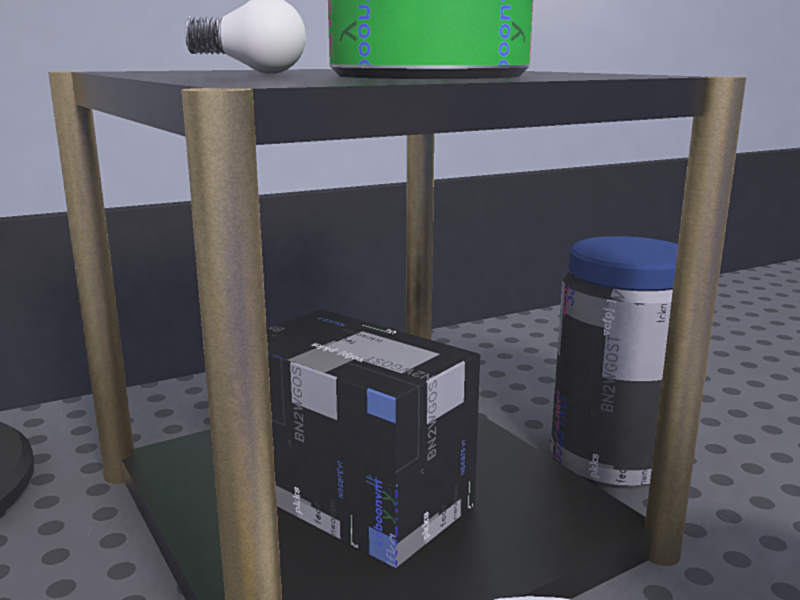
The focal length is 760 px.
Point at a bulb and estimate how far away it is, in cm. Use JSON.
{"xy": [252, 35], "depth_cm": 33.8}
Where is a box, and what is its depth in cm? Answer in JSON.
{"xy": [372, 431], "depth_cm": 34.4}
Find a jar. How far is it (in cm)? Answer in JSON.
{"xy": [612, 358], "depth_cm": 42.3}
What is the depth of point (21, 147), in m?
3.364
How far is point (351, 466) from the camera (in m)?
0.359
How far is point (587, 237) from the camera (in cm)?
99.1
